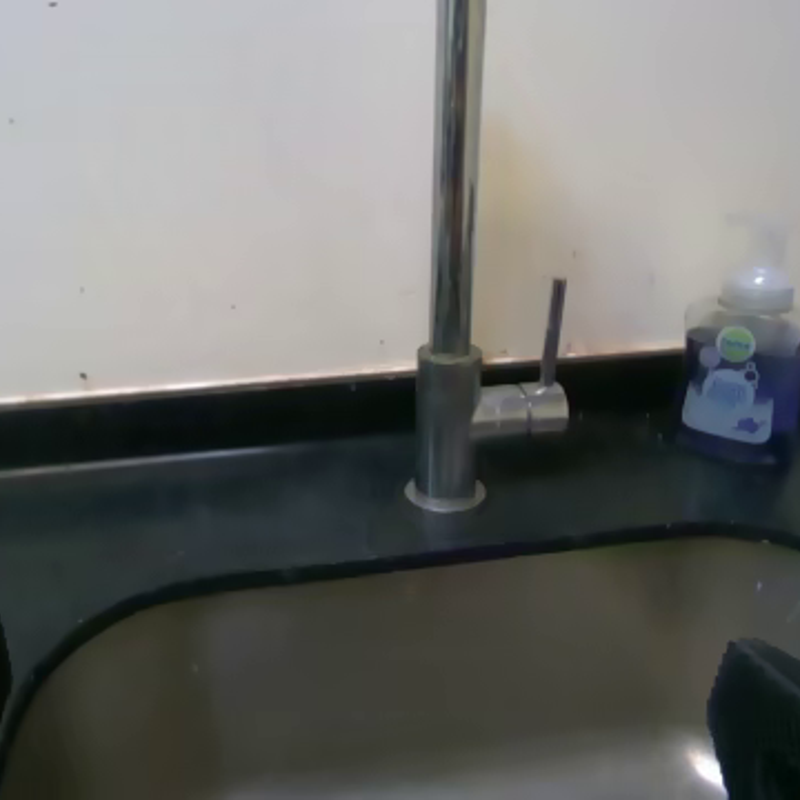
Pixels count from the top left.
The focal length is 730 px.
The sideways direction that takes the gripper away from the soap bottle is left.
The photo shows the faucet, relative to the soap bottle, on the left.
